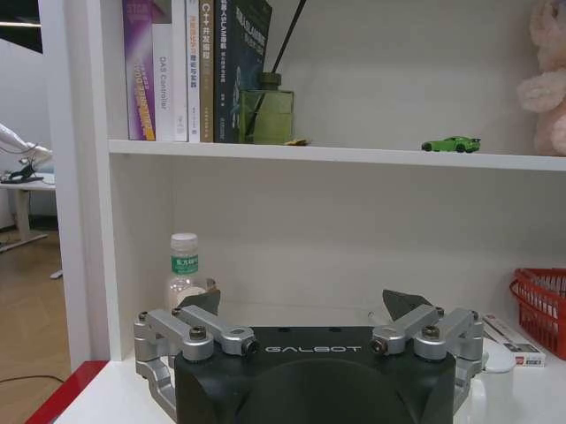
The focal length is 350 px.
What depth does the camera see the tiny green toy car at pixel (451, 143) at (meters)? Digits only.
0.514

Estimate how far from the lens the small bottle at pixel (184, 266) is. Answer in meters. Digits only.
0.532

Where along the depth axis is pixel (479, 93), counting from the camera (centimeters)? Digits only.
66.9

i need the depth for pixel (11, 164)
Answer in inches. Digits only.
147.6

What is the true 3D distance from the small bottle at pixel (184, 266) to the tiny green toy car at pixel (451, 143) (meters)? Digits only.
0.441

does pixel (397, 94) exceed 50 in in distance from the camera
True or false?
false

